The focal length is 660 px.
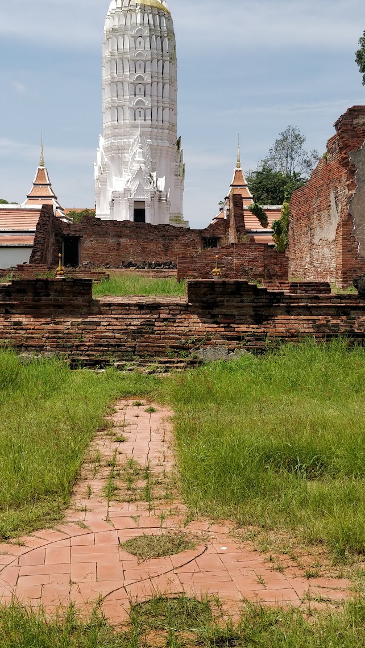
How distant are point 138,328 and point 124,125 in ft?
141

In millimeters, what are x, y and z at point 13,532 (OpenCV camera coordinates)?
(-771, 951, 3129)

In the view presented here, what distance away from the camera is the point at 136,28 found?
153 ft

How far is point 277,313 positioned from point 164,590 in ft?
18.0

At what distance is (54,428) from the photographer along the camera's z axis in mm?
4608

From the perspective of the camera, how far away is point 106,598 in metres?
2.52

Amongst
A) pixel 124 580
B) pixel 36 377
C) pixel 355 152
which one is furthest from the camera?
pixel 355 152

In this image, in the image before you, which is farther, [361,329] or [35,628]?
[361,329]

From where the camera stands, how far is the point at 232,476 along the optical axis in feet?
11.9

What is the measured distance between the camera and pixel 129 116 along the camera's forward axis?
47.7 metres

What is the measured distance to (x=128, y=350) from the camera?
24.8 feet

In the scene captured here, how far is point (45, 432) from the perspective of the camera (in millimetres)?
4503

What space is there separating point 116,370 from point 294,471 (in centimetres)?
367

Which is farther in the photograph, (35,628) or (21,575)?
(21,575)

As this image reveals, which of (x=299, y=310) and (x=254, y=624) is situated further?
(x=299, y=310)

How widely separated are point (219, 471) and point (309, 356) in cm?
362

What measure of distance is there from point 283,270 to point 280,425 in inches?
532

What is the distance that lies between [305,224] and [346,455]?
1042 centimetres

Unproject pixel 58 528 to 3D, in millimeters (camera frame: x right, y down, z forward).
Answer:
(-581, 950, 3194)

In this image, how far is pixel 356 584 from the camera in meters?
2.61

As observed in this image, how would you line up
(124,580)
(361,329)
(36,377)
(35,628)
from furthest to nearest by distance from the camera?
(361,329)
(36,377)
(124,580)
(35,628)

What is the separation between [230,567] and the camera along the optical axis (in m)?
2.78

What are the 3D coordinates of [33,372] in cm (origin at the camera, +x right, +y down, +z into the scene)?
(-143, 46, 644)
